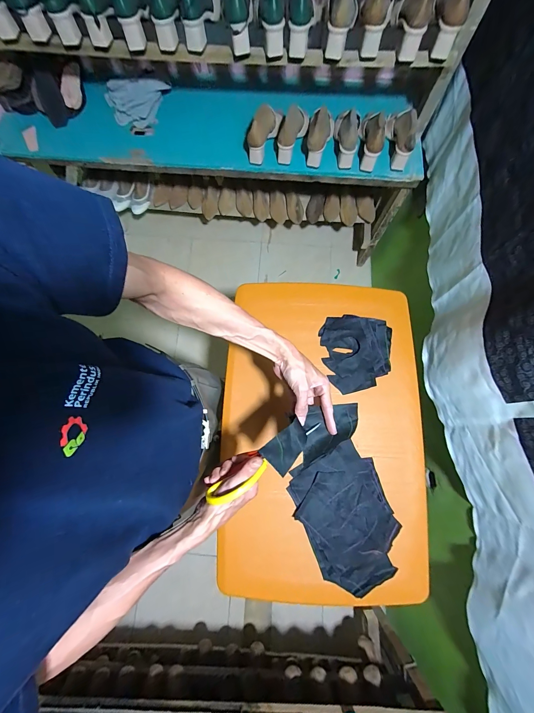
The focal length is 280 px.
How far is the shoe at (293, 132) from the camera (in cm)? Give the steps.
Edge pixels: (299, 107), (280, 164)
True size across the line of sight ≈ 20.5 cm
Size in the image = √((299 − 280)² + (164 − 107)²) = 60 px
Depth = focal length × true size / size in the image = 280 × 20.5 / 60 = 95.7 cm
